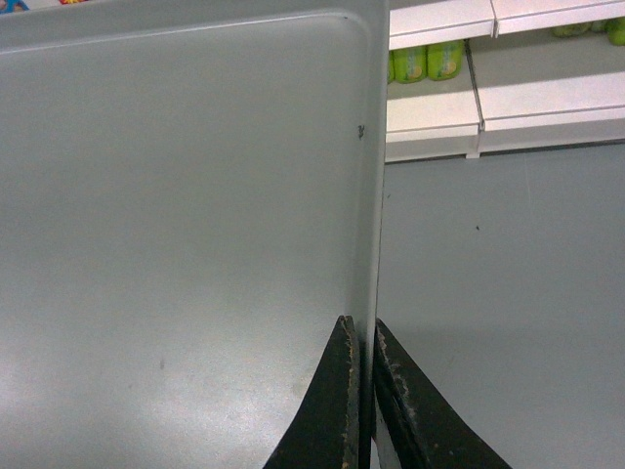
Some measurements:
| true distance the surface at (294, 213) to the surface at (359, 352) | 52 mm. |
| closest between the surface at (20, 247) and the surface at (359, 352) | The surface at (359, 352). |
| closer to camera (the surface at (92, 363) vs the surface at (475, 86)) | The surface at (92, 363). |
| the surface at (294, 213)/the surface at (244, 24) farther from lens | The surface at (244, 24). |
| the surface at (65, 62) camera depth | 205 mm. |
